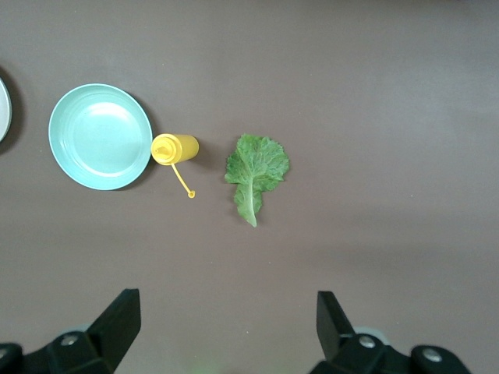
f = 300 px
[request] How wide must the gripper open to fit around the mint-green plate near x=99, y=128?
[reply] Around 19.5 cm.
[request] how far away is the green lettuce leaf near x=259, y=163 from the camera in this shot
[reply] Around 57.7 cm.
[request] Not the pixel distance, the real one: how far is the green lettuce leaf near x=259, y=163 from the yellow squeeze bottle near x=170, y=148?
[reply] Around 19.2 cm.
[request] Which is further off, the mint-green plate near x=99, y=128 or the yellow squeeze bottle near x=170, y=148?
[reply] The mint-green plate.
